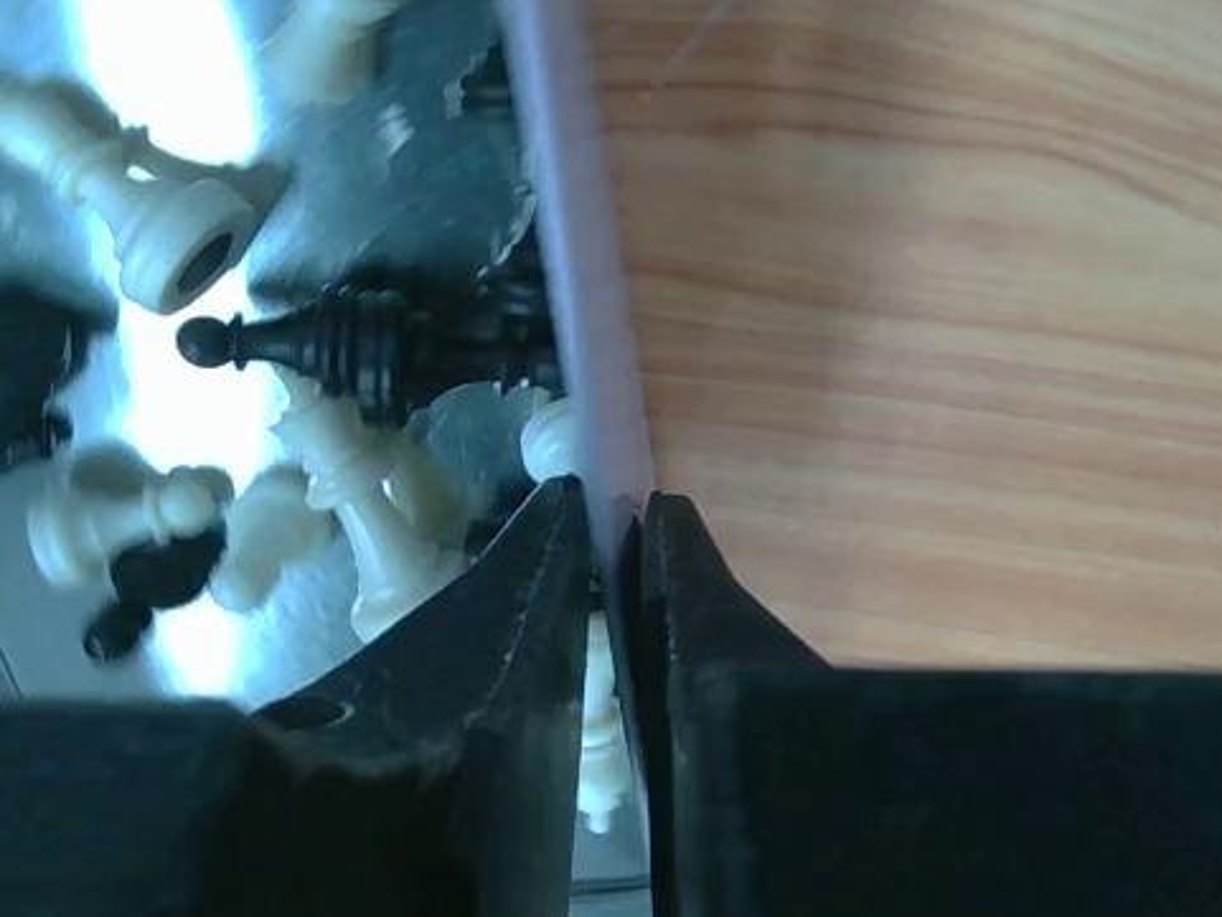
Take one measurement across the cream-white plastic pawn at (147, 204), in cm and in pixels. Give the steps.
Actual size ≈ 3.4 cm
Edges: (42, 86), (214, 280)
Size in the image = √((214 − 42)² + (280 − 86)²) = 259 px
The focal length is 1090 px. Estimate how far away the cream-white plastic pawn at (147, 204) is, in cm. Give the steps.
Distance = focal length × actual size / size in the image = 1090 × 3.4 / 259 = 14.3 cm
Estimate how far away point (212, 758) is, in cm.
3.3
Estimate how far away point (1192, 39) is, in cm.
14.7
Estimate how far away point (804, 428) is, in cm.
17.0
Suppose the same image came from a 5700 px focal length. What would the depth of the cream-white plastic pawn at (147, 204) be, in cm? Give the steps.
Distance = focal length × actual size / size in the image = 5700 × 3.4 / 259 = 74.8 cm
